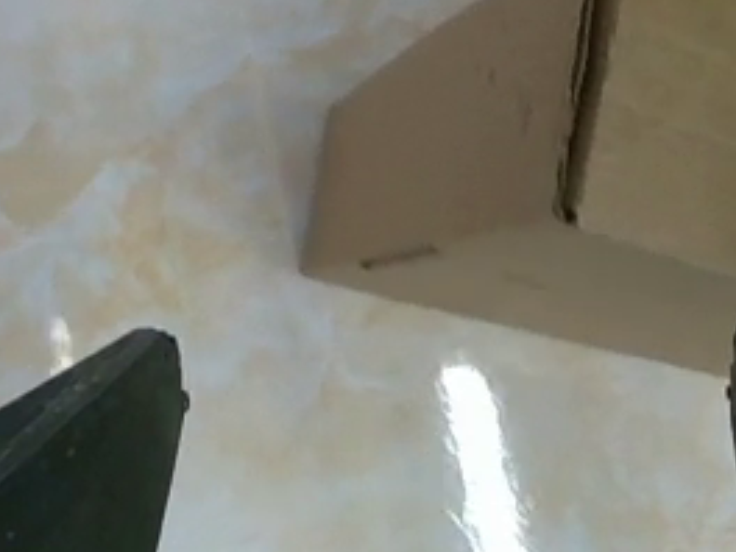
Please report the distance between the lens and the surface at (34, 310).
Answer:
34.4 cm
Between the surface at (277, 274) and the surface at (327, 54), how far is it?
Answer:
7.9 cm
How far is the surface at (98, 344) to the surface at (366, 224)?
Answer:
9.9 cm
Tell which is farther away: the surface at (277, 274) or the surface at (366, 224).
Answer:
the surface at (277, 274)
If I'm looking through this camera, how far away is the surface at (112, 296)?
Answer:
35.1 cm
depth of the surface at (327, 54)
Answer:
37.7 cm
